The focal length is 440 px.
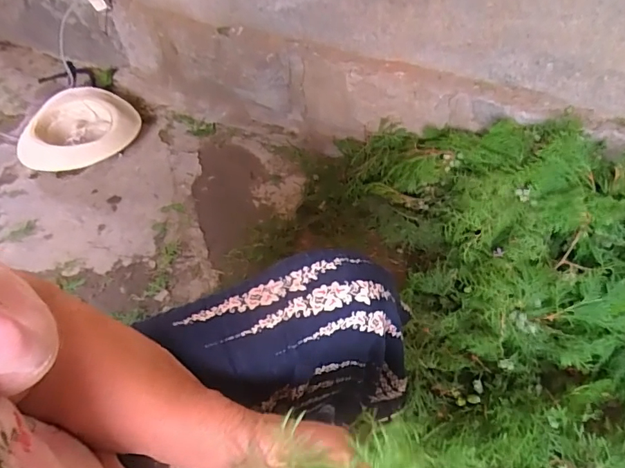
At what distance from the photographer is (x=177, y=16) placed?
1157 millimetres

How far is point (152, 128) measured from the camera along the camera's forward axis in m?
1.29

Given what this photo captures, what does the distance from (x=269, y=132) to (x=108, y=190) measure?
42.4cm

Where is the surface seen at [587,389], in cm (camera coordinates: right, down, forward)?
(45.1, 25.6, 68.3)

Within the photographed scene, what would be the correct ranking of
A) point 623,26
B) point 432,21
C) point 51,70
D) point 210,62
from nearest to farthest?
point 623,26 < point 432,21 < point 210,62 < point 51,70

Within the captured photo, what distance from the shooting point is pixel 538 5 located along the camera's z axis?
0.74 meters

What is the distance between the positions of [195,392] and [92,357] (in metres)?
0.07

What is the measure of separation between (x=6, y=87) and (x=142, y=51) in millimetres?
500

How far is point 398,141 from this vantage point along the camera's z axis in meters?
0.99

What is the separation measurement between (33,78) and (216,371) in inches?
59.83

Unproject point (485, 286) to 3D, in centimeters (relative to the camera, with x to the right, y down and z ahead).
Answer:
(30.3, 9.2, 74.9)

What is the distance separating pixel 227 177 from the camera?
113.1 centimetres

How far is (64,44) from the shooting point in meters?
1.47

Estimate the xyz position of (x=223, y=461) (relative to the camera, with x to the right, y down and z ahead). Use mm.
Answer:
(-62, 163, 324)

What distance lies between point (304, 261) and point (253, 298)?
2.07 inches

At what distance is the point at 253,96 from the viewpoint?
3.792 ft

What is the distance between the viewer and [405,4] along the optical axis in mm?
825

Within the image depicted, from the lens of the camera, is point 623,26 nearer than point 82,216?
Yes

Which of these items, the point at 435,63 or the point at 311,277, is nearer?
the point at 311,277

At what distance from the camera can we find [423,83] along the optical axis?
2.945 ft

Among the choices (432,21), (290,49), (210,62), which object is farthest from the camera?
(210,62)

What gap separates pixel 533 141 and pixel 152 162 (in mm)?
927
